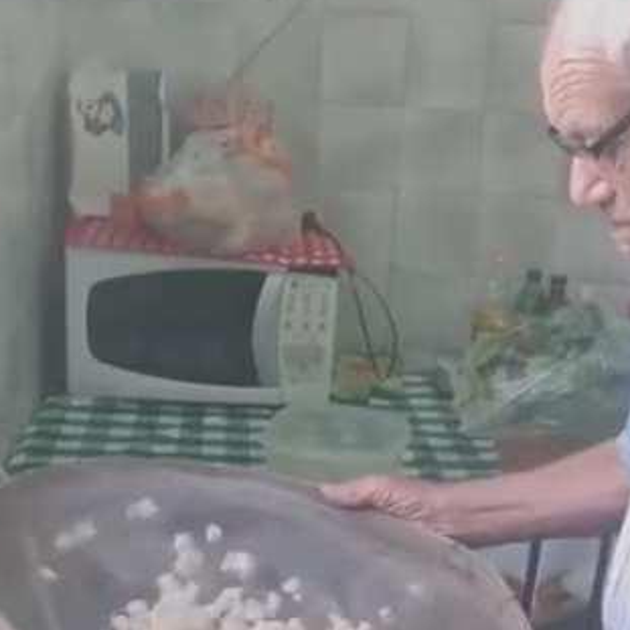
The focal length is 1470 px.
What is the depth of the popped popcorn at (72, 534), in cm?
116.0
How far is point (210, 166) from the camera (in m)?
2.145
